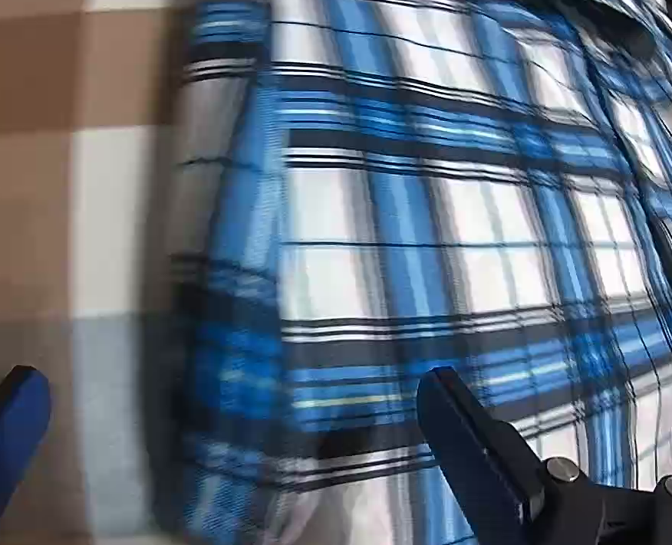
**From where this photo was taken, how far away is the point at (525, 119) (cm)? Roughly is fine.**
20

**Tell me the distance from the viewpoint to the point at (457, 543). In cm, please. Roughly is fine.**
14

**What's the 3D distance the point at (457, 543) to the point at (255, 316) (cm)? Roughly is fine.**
10

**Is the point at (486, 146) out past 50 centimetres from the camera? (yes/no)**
no

